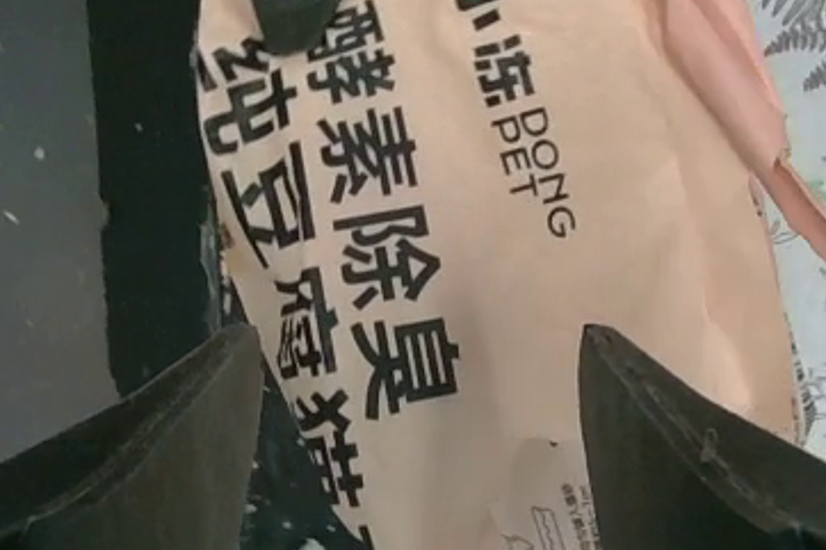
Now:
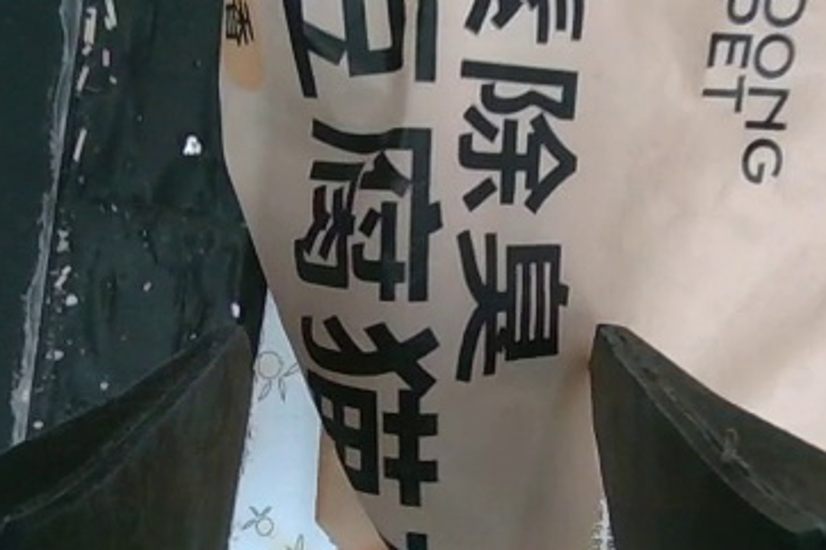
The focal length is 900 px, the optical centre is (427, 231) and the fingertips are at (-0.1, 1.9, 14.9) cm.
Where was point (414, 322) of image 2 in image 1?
[331, 386]
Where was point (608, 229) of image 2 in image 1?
[474, 298]
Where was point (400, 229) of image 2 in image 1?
[313, 331]
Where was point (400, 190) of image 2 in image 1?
[309, 307]
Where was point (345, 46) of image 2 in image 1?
[274, 233]
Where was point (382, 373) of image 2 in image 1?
[323, 423]
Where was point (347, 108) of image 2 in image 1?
[283, 268]
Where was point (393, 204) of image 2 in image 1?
[307, 316]
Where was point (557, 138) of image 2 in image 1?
[420, 249]
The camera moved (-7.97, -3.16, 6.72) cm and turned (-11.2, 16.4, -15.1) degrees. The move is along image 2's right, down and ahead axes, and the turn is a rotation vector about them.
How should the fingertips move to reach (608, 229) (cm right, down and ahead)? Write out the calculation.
Same point in image 1: (474, 298)
Lens distortion: small
Without the rotation = (474, 298) rotated by (11.2, -16.4, 15.1) degrees = (218, 97)
Disparity in x = 218 − 608 = -390 px
Pixels from centre = 218 − 427 = -209 px
Depth = (focal length × move right − pixels from centre × move ahead) ÷ disparity = (900 × (-7.97) − (-209) × 6.72) ÷ (-390) = (-7173 − (-1404.48)) ÷ (-390) = -5768.52 ÷ (-390) = 14.8 cm
Right of the camera = (x − centre x) × depth ÷ focal length = (608 − 427) × 14.8 ÷ 900 = 3.0 cm
Down from the camera = (y − centre y) × depth ÷ focal length = (229 − 231) × 14.8 ÷ 900 = 0.0 cm
Offset = (right, down, depth) − fingertips = (3.0, 0.0, 14.8) − (-0.1, 1.9, 14.9) = (3.1, -1.9, -0.1) cm
Between the fingers? maybe
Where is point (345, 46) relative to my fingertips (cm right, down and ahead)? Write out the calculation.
Same point in image 1: (274, 233)
Lens distortion: small
Without the rotation = (274, 233) rotated by (11.2, -16.4, 15.1) degrees = (12, -35)
Disparity in x = 12 − 345 = -333 px
Pixels from centre = 12 − 427 = -415 px
Depth = (focal length × move right − pixels from centre × move ahead) ÷ disparity = (900 × (-7.97) − (-415) × 6.72) ÷ (-333) = (-7173 − (-2788.8)) ÷ (-333) = -4384.2 ÷ (-333) = 13.2 cm
Right of the camera = (x − centre x) × depth ÷ focal length = (345 − 427) × 13.2 ÷ 900 = -1.2 cm
Down from the camera = (y − centre y) × depth ÷ focal length = (46 − 231) × 13.2 ÷ 900 = -2.7 cm
Offset = (right, down, depth) − fingertips = (-1.2, -2.7, 13.2) − (-0.1, 1.9, 14.9) = (-1.1, -4.6, -1.7) cm
Between the fingers? no
